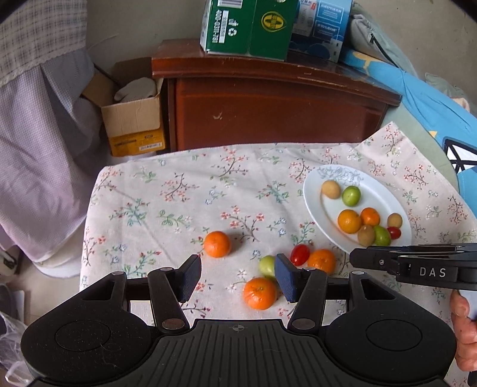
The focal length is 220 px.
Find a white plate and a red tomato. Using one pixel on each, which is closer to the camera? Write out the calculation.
White plate: pixel (325, 210), depth ≈ 30.6 cm
Red tomato: pixel (300, 253), depth ≈ 24.4 cm
Compare the depths: 24.4 < 30.6
Closer: red tomato
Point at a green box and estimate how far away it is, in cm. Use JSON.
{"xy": [235, 27], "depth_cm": 22.0}
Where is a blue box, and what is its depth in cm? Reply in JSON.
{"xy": [320, 24], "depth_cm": 39.5}
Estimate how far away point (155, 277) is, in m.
0.091
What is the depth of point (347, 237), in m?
0.278
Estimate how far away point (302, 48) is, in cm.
45.5
